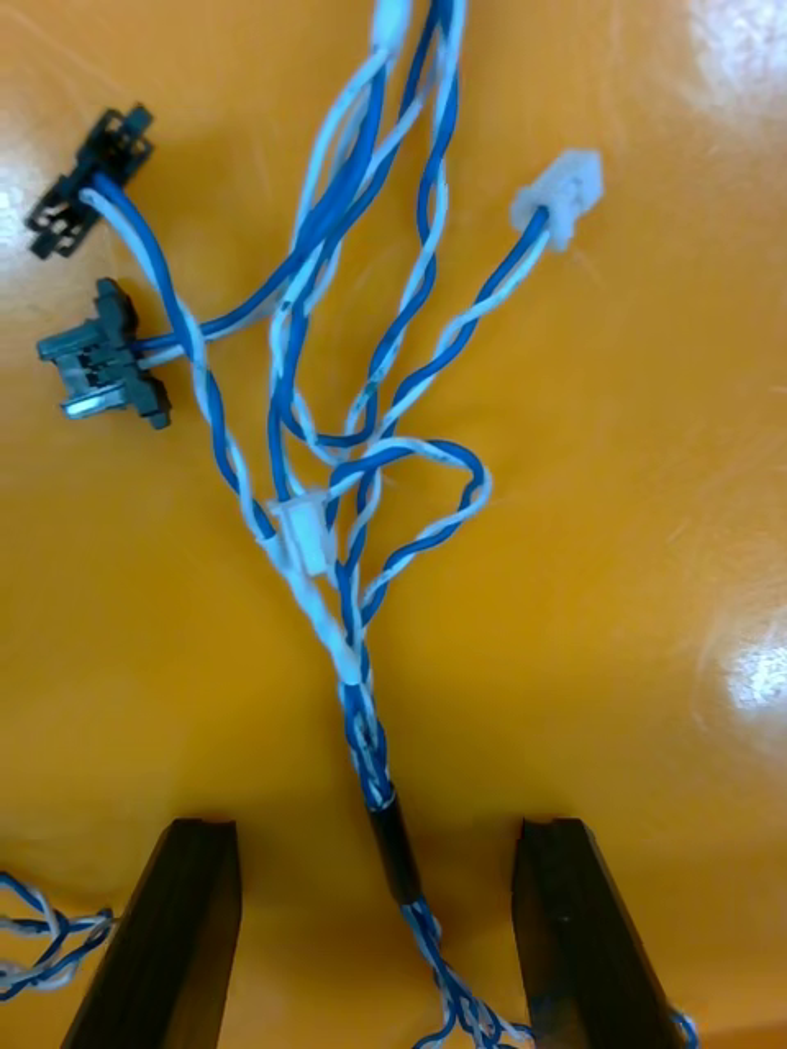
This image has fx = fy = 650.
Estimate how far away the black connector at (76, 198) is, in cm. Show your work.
True size ≈ 1.6 cm
Endpoints: (33, 253), (146, 110)
Size in the image = √((146 − 33)² + (253 − 110)²) = 182 px
Depth = focal length × true size ÷ size in the image = 650 × 1.6 ÷ 182 = 5.7 cm
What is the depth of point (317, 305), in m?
0.067
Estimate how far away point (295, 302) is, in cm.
6.1
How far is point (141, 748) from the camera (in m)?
0.090
